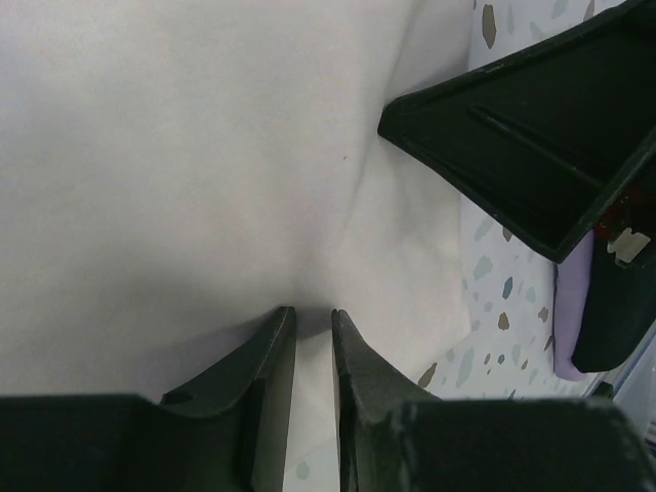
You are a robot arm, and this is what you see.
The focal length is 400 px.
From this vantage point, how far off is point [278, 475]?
~96 mm.
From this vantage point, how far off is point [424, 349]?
~196 mm.
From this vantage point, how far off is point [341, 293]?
~157 mm.
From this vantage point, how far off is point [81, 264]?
~99 mm.
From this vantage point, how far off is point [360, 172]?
~152 mm.
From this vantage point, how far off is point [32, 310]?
~94 mm.
